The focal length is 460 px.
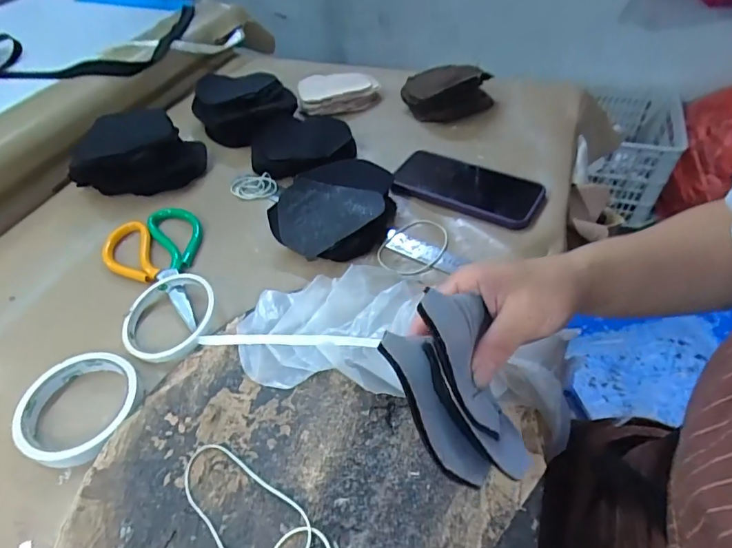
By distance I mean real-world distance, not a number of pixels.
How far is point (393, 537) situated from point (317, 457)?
0.236ft

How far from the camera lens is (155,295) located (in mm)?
431

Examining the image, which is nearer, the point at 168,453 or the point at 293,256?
the point at 168,453

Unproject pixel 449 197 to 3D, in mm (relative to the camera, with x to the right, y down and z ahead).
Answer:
(91, -84, 507)

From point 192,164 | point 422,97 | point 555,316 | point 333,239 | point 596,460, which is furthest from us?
point 422,97

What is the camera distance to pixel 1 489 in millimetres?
332

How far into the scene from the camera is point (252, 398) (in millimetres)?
357

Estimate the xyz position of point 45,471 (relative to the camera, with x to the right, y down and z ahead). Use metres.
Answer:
(-0.233, 0.144, 0.338)

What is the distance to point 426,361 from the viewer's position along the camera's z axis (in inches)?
9.59

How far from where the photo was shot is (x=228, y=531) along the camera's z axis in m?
0.30

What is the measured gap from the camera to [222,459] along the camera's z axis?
0.33 meters

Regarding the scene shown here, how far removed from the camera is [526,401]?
0.34m

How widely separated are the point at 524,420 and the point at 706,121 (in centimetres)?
123.3

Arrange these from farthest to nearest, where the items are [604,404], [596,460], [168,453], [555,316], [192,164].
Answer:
[604,404] > [192,164] > [596,460] > [168,453] > [555,316]

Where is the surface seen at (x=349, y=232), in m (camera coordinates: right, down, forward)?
(-0.016, -0.041, 0.457)

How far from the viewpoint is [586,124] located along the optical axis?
0.63 metres

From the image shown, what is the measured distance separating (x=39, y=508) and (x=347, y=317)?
9.98 inches

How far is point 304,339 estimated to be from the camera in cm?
37.7

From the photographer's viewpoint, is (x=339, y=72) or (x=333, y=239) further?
(x=339, y=72)

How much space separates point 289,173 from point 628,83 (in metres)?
1.21

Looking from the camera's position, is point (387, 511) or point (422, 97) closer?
point (387, 511)

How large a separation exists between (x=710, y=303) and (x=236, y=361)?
0.38 m

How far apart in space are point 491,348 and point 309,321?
160mm
